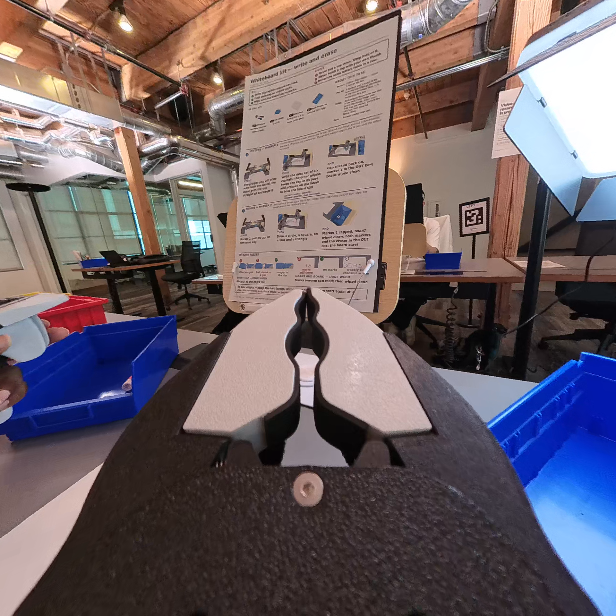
The distance from the camera to the spot at pixel column 293, row 130 is 452 mm.
In this image, the depth of the spot at pixel column 122, row 40 is roughly 3150 mm.
From the viewpoint of this photo, the spot at pixel column 442, row 438 is 62 mm away.
In this image, the depth of the spot at pixel column 273, row 395 is roughly 72 mm.
The z-distance from the camera to the spot at pixel column 214, row 438 is 62 mm.
